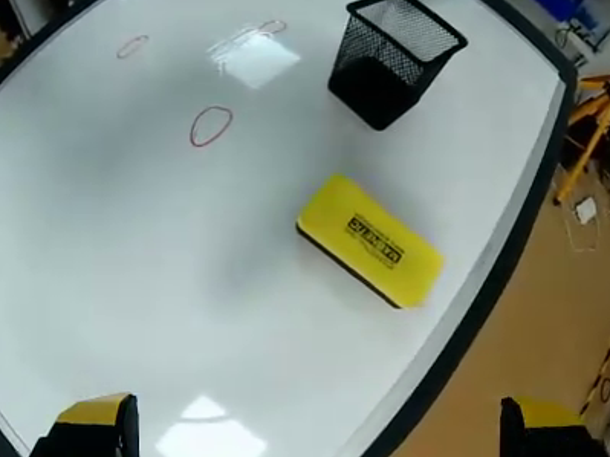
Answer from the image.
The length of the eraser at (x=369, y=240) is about 4 in.
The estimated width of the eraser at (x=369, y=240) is 2 in.
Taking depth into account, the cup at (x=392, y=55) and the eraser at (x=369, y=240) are 5 in apart.
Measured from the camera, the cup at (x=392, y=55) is 8 in away.
